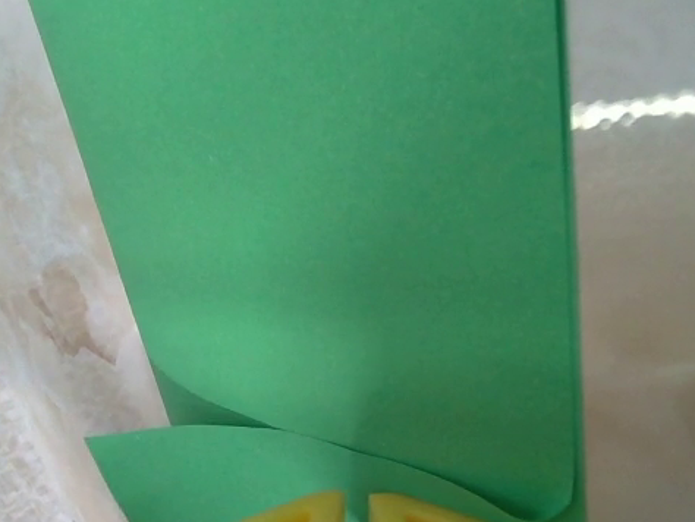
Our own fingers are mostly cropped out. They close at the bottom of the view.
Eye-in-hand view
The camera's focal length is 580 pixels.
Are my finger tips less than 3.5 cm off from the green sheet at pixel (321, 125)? No.
